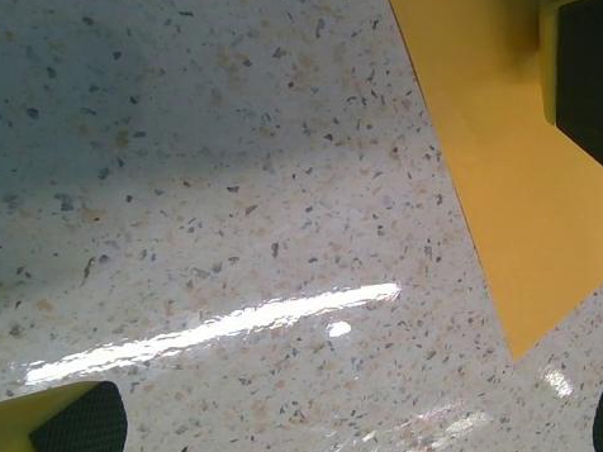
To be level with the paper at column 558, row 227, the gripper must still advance 11.2 centimetres.
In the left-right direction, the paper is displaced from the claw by 8.1 centimetres right.
